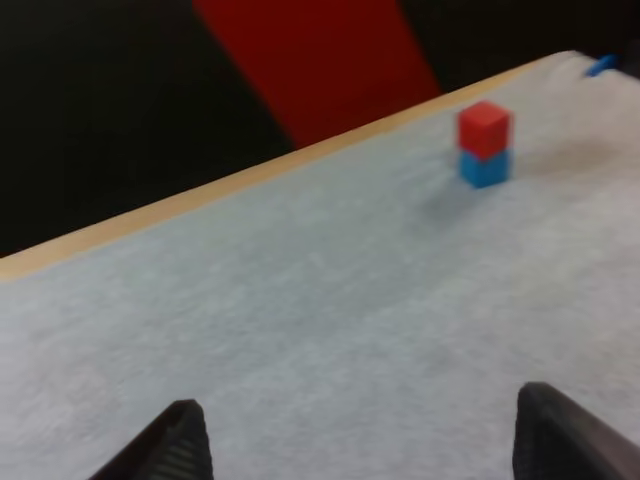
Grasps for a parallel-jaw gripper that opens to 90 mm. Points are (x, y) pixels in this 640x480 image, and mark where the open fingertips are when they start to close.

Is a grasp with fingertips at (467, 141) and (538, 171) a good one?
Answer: No

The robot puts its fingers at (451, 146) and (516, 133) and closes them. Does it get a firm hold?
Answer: Yes

